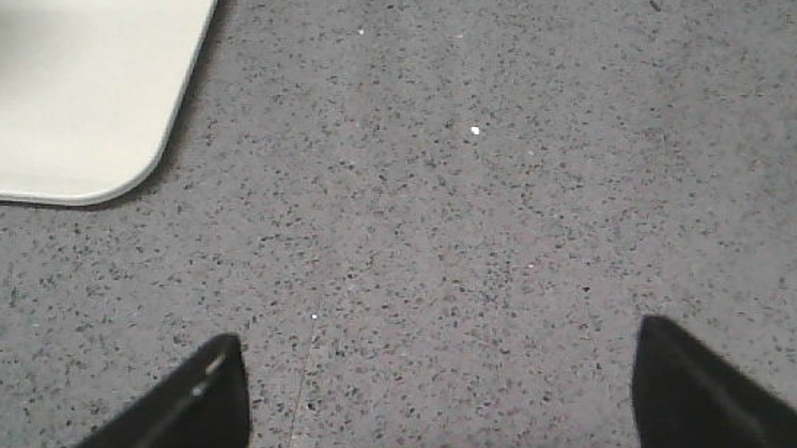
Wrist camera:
Prompt: Could you work out how far sideways the hand must move to line up with the plate at (76, 53)?
Response: 20.5 cm left

Prompt: what's the forward distance to the plate at (76, 53) from the fingertips along the tool axis
Response: 30.5 cm

